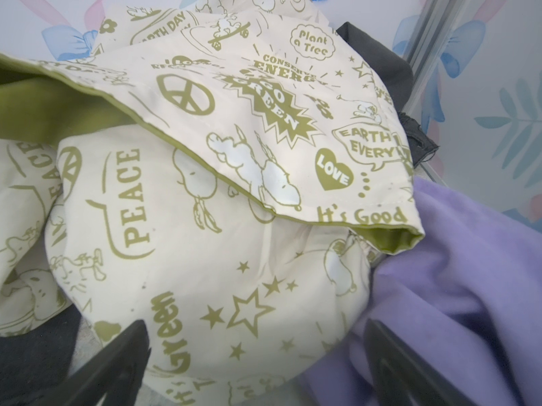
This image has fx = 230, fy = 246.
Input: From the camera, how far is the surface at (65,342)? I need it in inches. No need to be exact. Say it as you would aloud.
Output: Six inches.
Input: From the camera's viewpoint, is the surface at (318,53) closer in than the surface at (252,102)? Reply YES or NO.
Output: NO.
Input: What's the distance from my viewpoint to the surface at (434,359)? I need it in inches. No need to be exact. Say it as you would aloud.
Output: Four inches.
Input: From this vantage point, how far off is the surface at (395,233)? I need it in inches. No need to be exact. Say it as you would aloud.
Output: Five inches.
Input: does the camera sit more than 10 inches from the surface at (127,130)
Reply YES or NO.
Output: NO.
